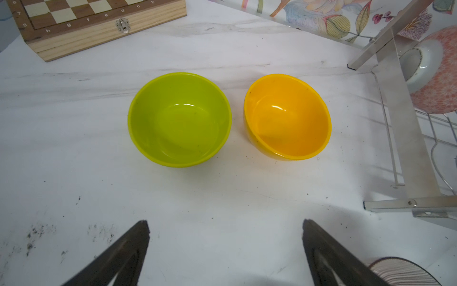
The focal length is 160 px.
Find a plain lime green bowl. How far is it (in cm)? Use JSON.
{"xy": [180, 113], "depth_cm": 22.4}
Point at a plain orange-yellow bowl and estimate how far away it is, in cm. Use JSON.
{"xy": [288, 122], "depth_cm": 24.1}
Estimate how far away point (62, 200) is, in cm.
17.8
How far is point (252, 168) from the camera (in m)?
0.223
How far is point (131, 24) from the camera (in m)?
0.267
